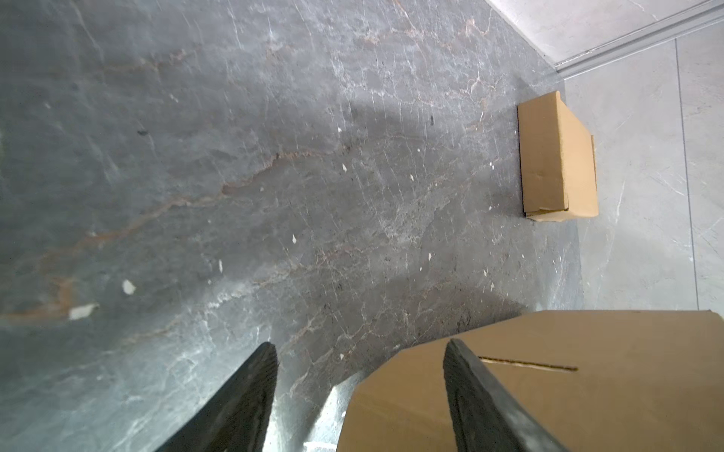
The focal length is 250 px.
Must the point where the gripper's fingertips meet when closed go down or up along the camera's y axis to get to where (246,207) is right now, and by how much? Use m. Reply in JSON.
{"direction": "up", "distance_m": 0.054}

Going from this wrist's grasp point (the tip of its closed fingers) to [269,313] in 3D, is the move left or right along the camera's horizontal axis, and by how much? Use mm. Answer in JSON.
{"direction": "left", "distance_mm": 49}

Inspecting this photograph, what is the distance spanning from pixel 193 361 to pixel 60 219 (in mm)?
73

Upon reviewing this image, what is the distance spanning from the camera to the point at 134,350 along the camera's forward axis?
0.335ft

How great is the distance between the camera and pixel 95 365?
95mm

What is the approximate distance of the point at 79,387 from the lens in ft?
0.302

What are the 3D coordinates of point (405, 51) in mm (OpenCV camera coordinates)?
(39, -134, 225)

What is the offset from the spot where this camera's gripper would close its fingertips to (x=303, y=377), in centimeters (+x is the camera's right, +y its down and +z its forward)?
(-3.3, 3.8, 5.3)

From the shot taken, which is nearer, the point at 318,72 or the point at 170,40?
the point at 170,40

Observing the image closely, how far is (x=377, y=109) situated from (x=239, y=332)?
16.7 cm

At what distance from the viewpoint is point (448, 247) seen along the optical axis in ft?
0.825

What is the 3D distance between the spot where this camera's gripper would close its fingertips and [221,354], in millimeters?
73

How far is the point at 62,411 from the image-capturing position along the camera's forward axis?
8.9cm

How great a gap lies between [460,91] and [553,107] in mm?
176

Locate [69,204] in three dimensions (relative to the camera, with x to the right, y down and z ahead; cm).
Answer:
(-10.7, -0.3, 9.3)

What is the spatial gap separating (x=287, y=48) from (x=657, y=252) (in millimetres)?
853

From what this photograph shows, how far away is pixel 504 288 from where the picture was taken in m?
0.331

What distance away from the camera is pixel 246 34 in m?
0.137

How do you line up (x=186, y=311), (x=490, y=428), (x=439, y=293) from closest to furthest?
(x=490, y=428) → (x=186, y=311) → (x=439, y=293)

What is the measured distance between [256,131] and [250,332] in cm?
9.9

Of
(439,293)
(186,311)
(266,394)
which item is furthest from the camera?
(439,293)

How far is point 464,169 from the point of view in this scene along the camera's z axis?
0.921ft

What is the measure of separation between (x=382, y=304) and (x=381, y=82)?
162 mm

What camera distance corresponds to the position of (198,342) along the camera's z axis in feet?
0.380

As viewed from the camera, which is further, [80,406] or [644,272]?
[644,272]

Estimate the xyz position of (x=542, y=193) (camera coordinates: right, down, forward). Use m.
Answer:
(0.263, -0.028, 0.369)

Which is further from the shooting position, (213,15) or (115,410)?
(213,15)
